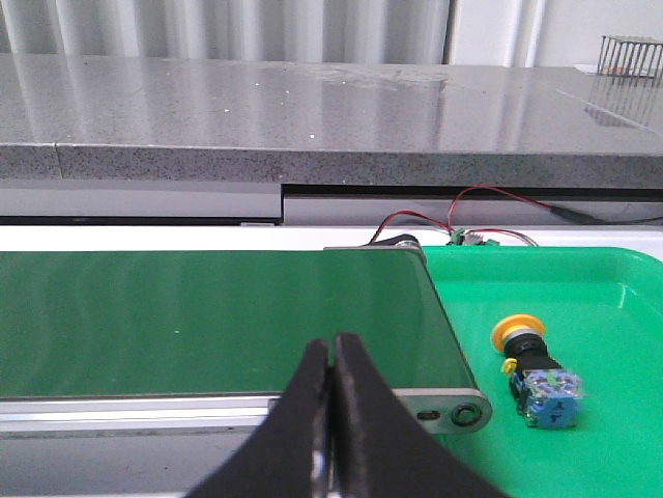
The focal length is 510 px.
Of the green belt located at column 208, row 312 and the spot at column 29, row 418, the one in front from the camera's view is the spot at column 29, row 418.
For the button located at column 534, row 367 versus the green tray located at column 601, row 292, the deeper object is the green tray.
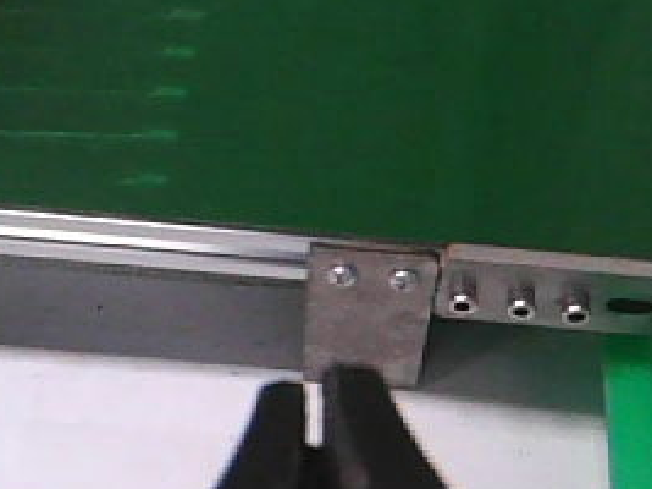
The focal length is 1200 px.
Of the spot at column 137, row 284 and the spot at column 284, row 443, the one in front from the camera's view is the spot at column 284, row 443.
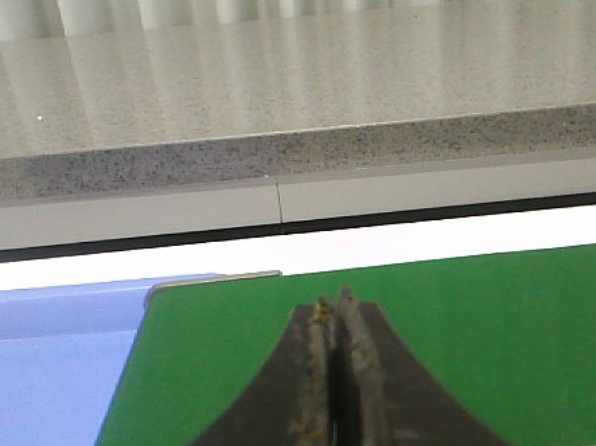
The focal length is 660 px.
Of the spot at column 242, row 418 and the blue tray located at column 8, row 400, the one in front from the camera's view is the spot at column 242, row 418.
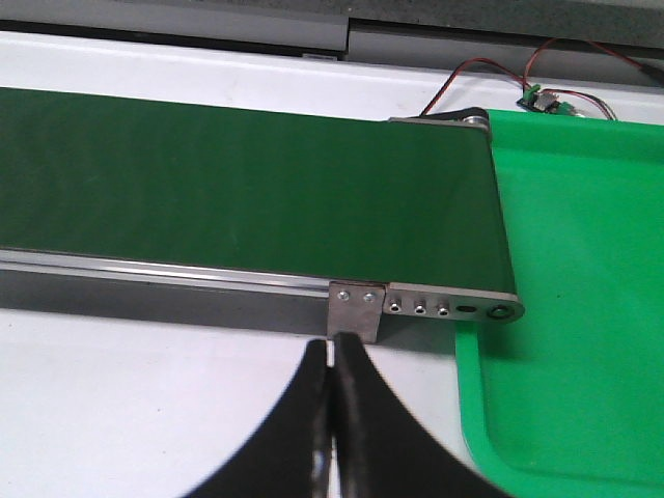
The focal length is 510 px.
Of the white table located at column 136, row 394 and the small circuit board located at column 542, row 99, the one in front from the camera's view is the white table.
